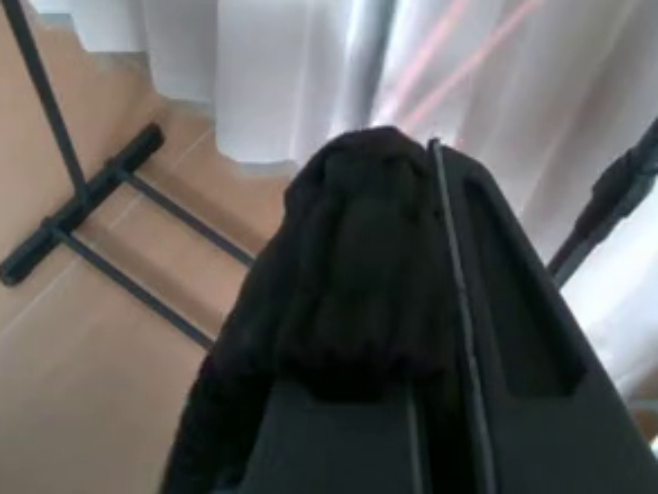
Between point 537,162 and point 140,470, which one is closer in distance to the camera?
point 537,162

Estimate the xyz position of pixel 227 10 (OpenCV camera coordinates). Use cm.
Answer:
(-14.8, -35.0, 106.5)

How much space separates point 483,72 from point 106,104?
0.86 metres

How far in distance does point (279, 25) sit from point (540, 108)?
0.43 m

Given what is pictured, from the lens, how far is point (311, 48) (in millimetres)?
1125

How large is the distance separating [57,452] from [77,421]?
54 mm

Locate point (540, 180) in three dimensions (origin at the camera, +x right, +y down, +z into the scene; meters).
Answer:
(0.305, -0.096, 1.041)

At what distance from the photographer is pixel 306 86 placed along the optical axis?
3.929 feet

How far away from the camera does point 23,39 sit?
0.99 metres

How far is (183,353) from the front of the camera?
4.142 ft

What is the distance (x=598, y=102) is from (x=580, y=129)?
0.192 feet

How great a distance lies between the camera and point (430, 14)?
33.19 inches

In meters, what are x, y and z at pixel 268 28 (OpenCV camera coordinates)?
(-0.091, -0.333, 1.096)

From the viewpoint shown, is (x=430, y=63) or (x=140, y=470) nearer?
(x=430, y=63)

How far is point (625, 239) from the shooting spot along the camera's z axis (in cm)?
98.2

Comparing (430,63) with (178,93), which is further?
(178,93)

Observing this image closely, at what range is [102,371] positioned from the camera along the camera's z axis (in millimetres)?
1243

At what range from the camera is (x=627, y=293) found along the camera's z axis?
1.12 meters

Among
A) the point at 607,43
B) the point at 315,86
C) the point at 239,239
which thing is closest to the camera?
the point at 607,43

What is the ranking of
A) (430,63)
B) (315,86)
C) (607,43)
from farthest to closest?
(315,86) → (430,63) → (607,43)

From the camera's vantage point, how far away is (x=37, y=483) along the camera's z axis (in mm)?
1162

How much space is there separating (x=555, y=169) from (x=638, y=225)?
132 mm

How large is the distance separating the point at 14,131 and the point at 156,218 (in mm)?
351
